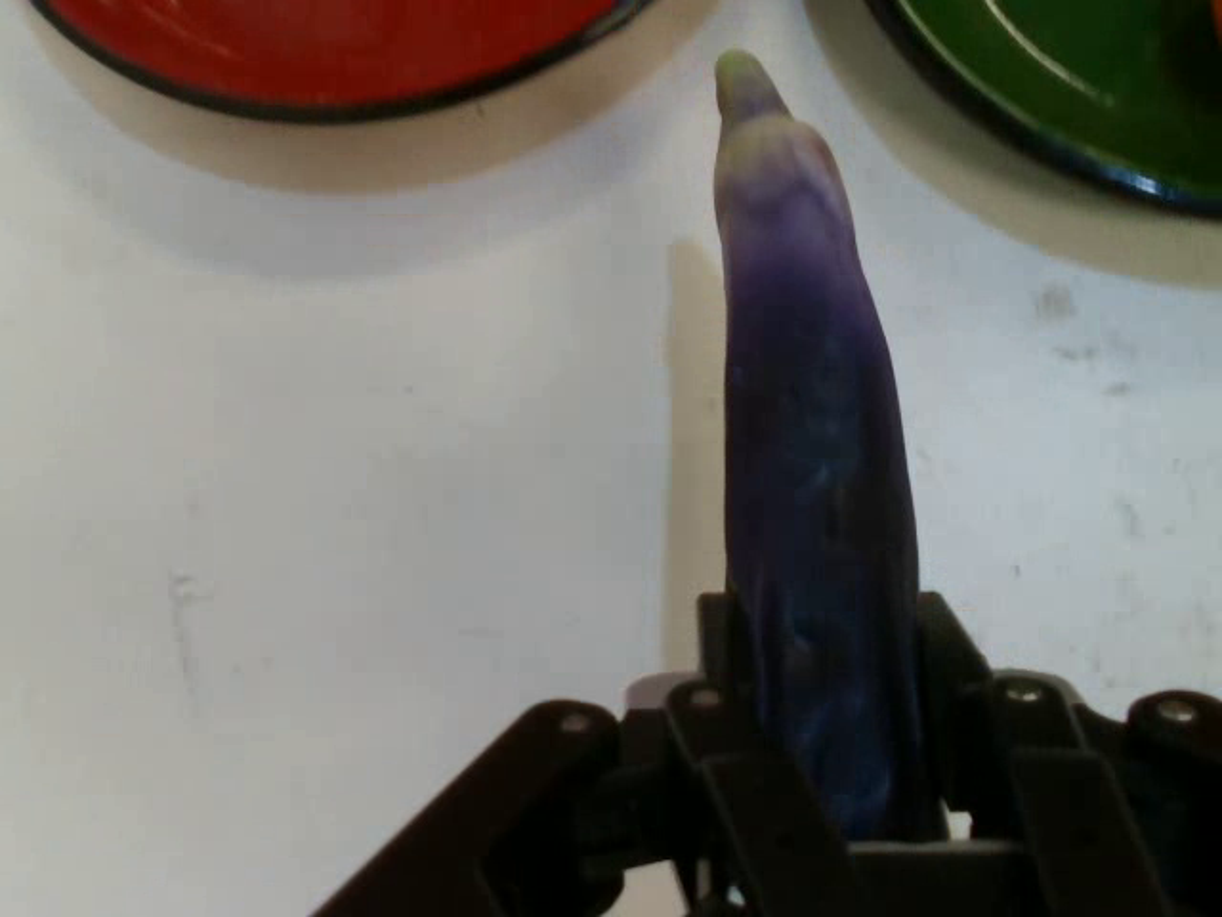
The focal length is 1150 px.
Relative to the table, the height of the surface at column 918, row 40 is 0.037 m.
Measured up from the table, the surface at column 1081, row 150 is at 0.031 m.
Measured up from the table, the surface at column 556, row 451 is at 0.000 m.
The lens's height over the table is 0.299 m.
